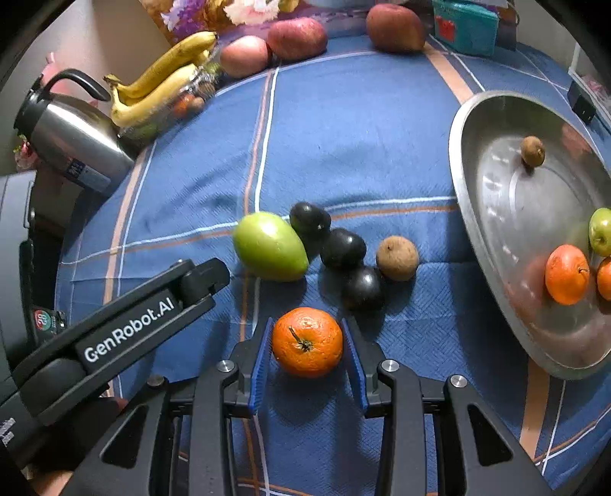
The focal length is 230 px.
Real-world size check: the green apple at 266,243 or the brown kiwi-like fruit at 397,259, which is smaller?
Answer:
The brown kiwi-like fruit
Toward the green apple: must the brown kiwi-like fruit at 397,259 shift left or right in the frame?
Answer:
Left
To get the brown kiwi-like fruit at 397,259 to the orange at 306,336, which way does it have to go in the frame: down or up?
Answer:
Down
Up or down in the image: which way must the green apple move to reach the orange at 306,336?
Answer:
Down
